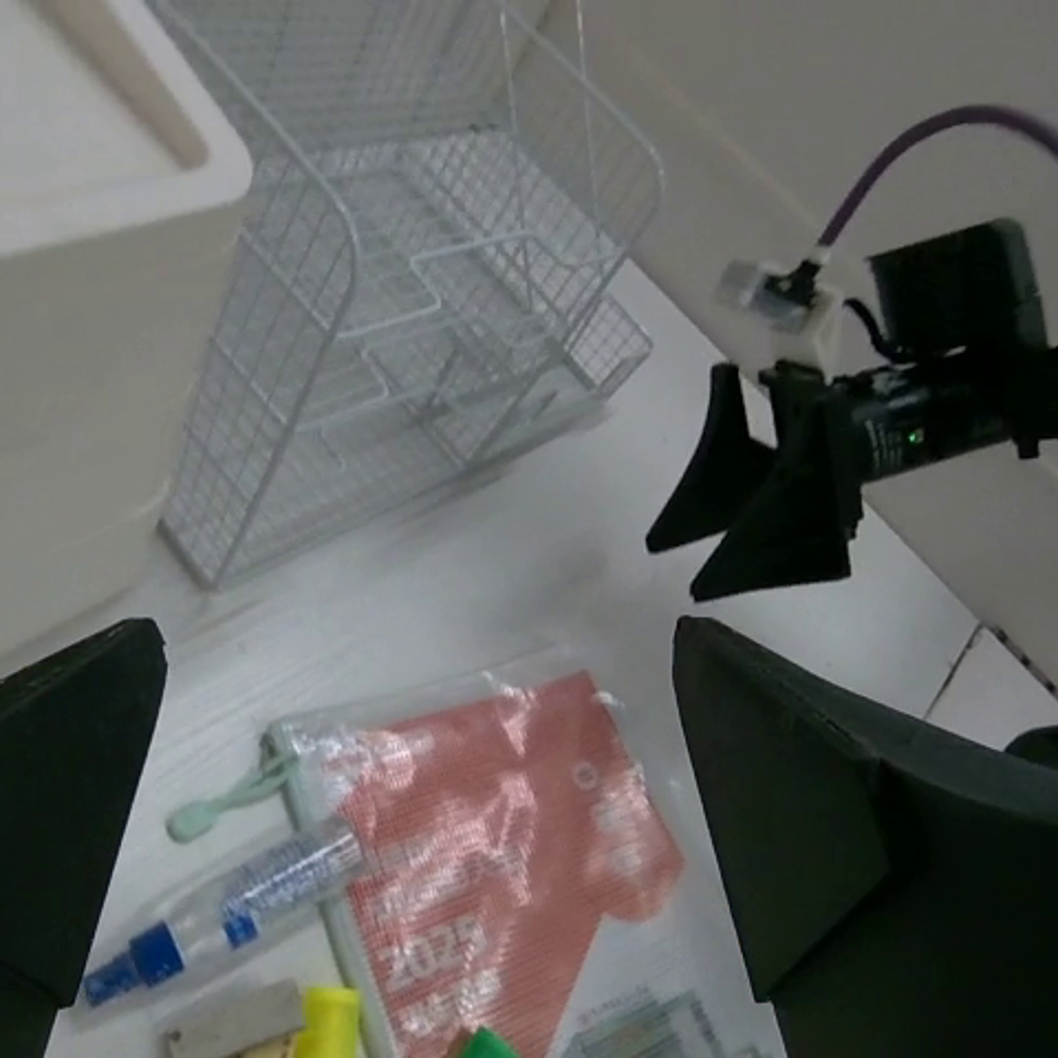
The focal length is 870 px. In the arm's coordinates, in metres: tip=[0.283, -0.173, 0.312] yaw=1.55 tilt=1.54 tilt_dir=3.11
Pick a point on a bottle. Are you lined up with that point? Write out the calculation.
Bottle: pixel (258, 902)
Spot straight below the gripper: (154, 962)
Offset right in the picture ~ 0.040 m
Offset up in the picture ~ 0.029 m
Picture right, in the arm's axes = (cos(yaw), sin(yaw)) = (cos(1.55), sin(1.55)) = (0.021, 1.000)
Picture up, in the arm's axes = (-sin(yaw), cos(yaw)) = (-1.000, 0.021)
Move = offset right * picture right + offset up * picture up = 0.040 * (0.021, 1.000) + 0.029 * (-1.000, 0.021) = (-0.028, 0.041) m
Goal = tip + move = (0.283, -0.173) + (-0.028, 0.041) = (0.255, -0.132) m
Length of the move = sqrt((-0.028)**2 + 0.041**2) = 0.050 m
Lined up (within 0.02 m)? 0.050 >= 0.02, so no
